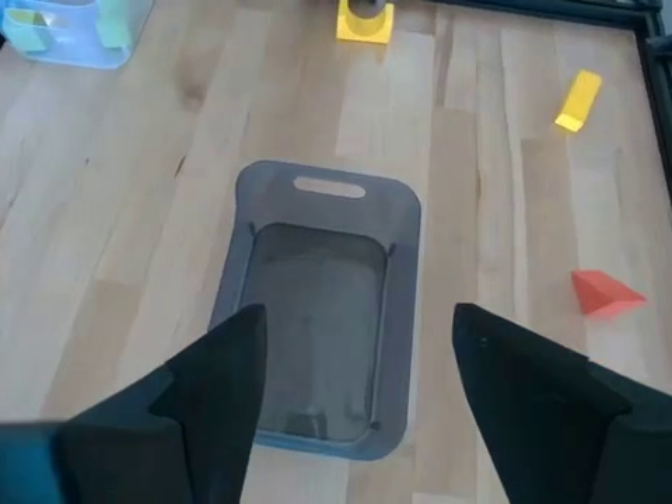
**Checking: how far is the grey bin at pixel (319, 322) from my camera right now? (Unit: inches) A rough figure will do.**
15 in

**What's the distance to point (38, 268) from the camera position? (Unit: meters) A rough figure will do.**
0.38 m

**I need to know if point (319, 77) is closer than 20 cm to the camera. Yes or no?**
no

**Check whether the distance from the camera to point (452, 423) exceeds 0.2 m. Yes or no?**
yes

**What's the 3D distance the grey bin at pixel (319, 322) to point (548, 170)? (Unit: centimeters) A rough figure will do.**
28 cm

